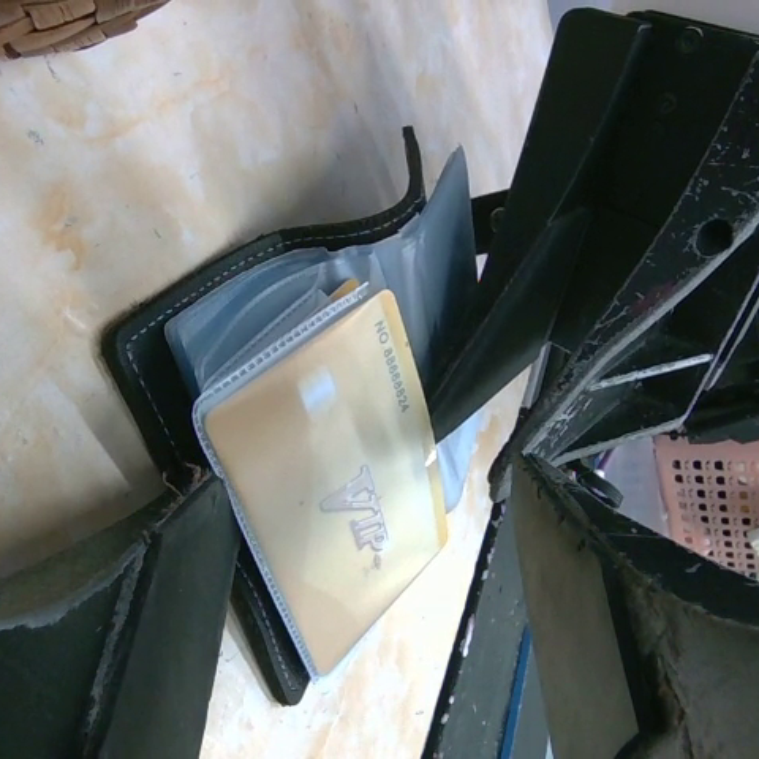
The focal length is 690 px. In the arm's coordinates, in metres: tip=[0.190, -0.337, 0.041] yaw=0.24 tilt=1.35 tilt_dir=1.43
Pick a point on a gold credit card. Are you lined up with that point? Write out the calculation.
Gold credit card: at (321, 443)
Going straight down, the gripper lands at: (344, 470)
Offset right in the image ≈ -0.008 m
Offset up in the image ≈ 0.005 m
Image right, in the arm's axes = (cos(yaw), sin(yaw)) = (cos(0.24), sin(0.24)) = (0.971, 0.238)
Image up, in the arm's axes = (-sin(yaw), cos(yaw)) = (-0.238, 0.971)
Move = offset right × image right + offset up × image up = -0.008 × (0.971, 0.238) + 0.005 × (-0.238, 0.971) = (-0.009, 0.003) m
Goal = tip + move = (0.190, -0.337) + (-0.009, 0.003) = (0.181, -0.334) m
Distance to move = √((-0.009)² + 0.003²) = 0.009 m
Lined up (within 0.02 m)? 0.009 < 0.02, so yes
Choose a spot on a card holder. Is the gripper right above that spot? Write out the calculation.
Card holder: at (136, 351)
Going straight down, the gripper lands at: (344, 470)
Offset right in the image ≈ -0.045 m
Offset up in the image ≈ 0.019 m
Image right, in the arm's axes = (cos(yaw), sin(yaw)) = (cos(0.24), sin(0.24)) = (0.971, 0.238)
Image up, in the arm's axes = (-sin(yaw), cos(yaw)) = (-0.238, 0.971)
Move = offset right × image right + offset up × image up = -0.045 × (0.971, 0.238) + 0.019 × (-0.238, 0.971) = (-0.048, 0.008) m
Goal = tip + move = (0.190, -0.337) + (-0.048, 0.008) = (0.142, -0.329) m
Distance to move = √((-0.048)² + 0.008²) = 0.049 m
Lined up (within 0.02 m)? 0.049 ≥ 0.02, so no
